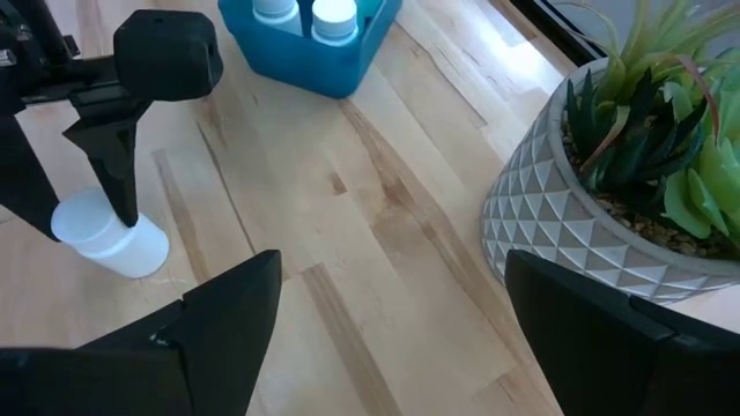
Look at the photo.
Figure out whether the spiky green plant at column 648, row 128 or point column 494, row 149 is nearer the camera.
The spiky green plant at column 648, row 128
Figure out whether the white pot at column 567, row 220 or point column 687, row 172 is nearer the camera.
Point column 687, row 172
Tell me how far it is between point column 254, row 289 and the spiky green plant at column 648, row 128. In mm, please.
~169mm
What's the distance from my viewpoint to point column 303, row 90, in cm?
~35.4cm
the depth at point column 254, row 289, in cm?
~8.4cm
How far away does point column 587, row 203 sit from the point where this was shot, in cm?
~16.9cm
